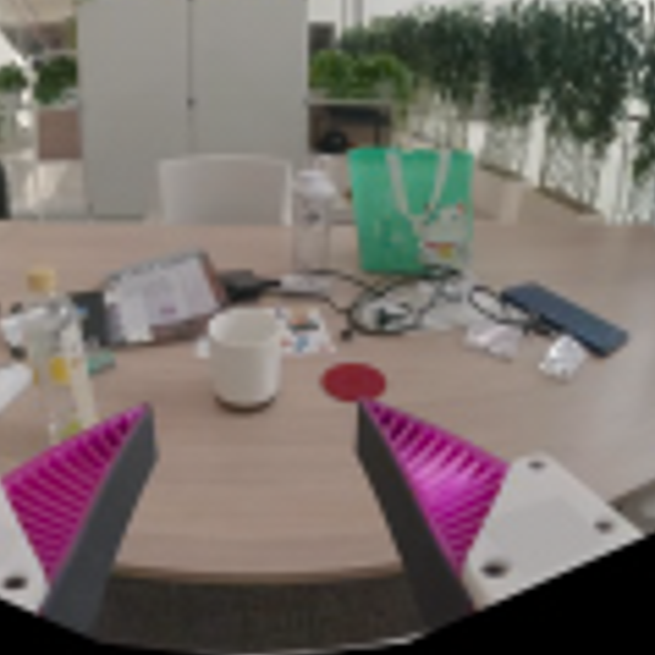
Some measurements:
the white cup @ (250, 360) z distance from camera (metres):
0.556
sensor-to-long wooden table @ (189, 465) distance (metres):
0.508
sensor-to-green container @ (415, 200) distance (metres):
0.932
